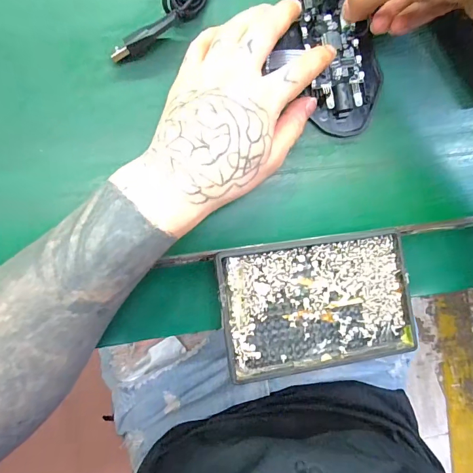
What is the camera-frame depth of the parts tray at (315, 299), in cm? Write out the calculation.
Edge pixels: (222, 320), (408, 288)
Real size across the view ≈ 13.9 cm
Size in the image = √((408 - 222)² + (320 - 288)²) = 189 px
Focal length ≈ 370 px
Depth = focal length × real size / size in the image = 370 × 13.9 / 189 = 27.2 cm
